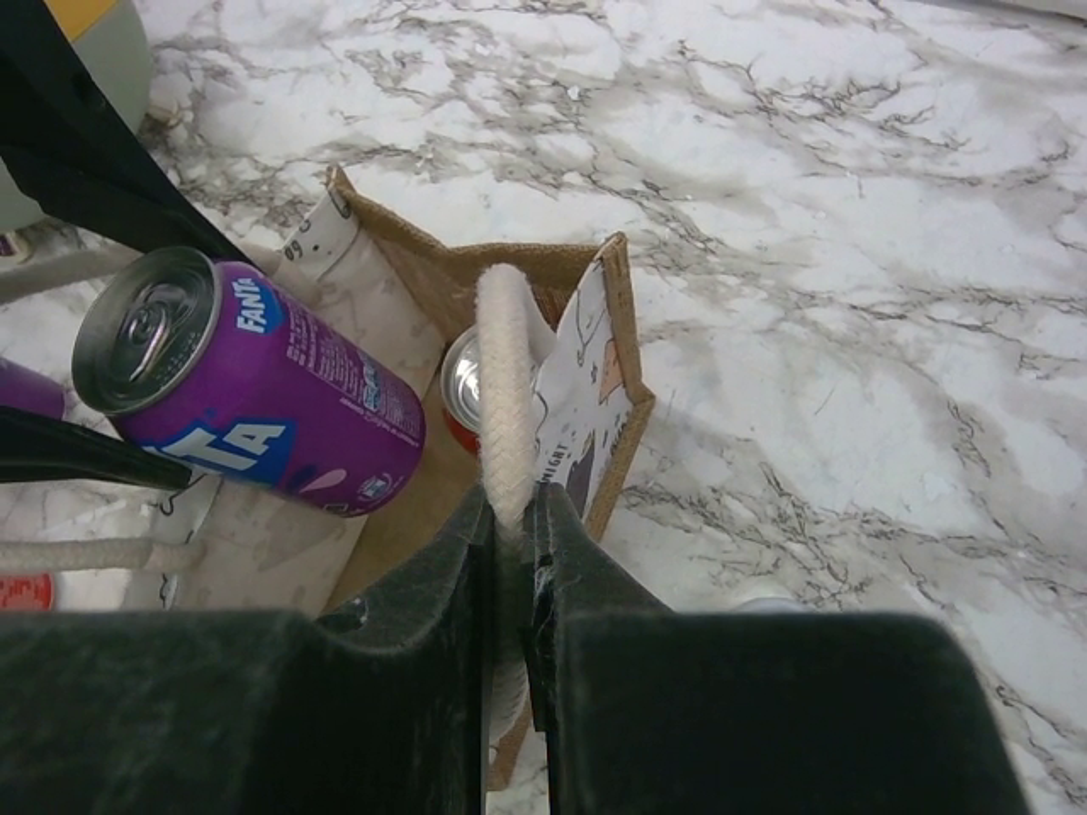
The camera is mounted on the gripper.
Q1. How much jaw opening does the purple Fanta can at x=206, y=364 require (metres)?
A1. Roughly 0.059 m.

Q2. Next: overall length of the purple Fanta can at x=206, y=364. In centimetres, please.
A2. Best guess, 12.3 cm.

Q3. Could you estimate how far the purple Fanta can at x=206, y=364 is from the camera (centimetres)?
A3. Somewhere near 18.3 cm.

